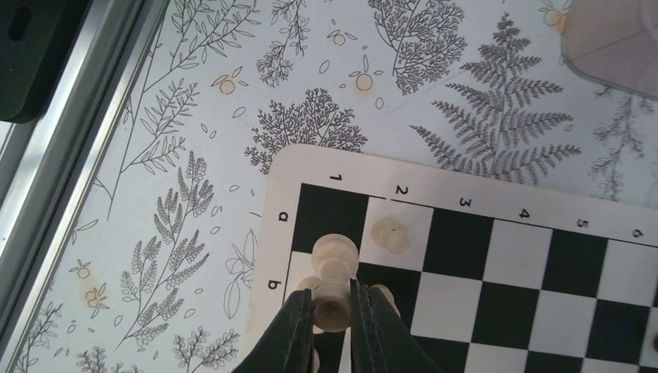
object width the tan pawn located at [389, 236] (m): 0.022
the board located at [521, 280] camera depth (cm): 19.3
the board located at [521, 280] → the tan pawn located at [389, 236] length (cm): 9.1
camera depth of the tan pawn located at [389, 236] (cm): 16.7
